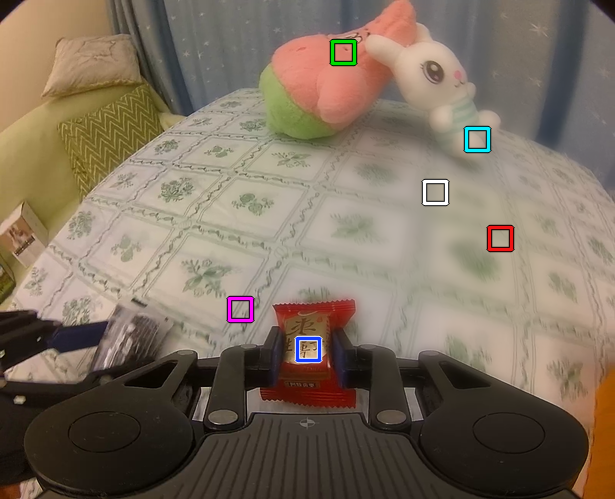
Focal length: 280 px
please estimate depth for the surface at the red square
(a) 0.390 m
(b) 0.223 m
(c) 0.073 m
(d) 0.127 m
b
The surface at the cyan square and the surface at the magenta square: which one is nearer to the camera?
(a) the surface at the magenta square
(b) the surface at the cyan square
a
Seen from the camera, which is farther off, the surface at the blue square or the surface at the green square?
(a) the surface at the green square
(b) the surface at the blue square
a
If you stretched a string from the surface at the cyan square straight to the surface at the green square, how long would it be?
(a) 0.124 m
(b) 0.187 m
b
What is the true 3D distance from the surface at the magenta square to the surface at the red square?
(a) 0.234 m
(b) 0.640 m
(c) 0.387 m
a
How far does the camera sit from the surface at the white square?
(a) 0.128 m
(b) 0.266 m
b
